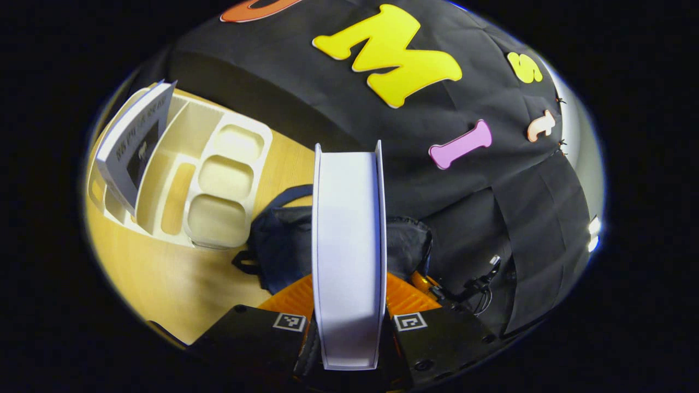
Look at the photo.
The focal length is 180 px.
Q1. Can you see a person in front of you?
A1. No, I can't see any person in view.

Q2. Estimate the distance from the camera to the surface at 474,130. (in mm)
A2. 441 millimetres

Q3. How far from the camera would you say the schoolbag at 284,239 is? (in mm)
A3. 371 millimetres

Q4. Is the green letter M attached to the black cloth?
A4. There is a letter M on the black cloth, but it is yellow rather than green.

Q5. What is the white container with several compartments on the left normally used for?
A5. It is normally used for keeping small items sorted and organized.

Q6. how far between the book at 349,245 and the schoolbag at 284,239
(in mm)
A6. 320 millimetres

